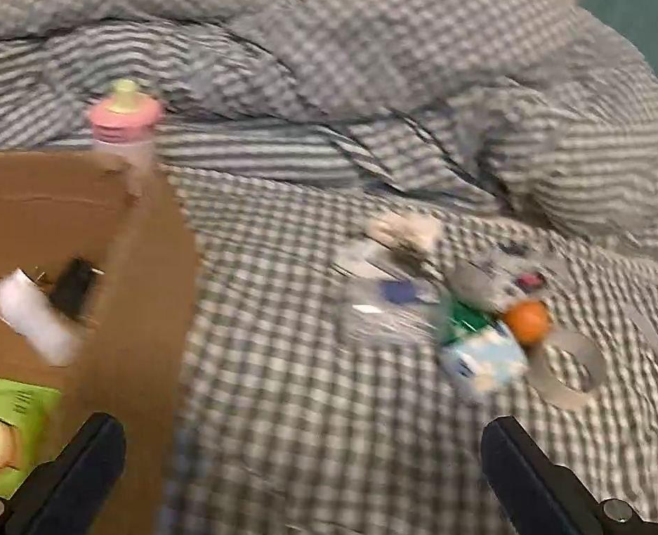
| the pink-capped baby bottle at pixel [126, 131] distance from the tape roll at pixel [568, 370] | 52.7 centimeters |
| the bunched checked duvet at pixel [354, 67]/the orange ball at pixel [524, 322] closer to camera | the orange ball |
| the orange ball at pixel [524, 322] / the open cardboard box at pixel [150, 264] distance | 34.2 centimeters |
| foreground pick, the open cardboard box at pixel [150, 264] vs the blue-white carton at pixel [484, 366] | the open cardboard box |
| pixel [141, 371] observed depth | 22.9 centimeters |
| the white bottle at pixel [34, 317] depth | 30.3 centimeters |
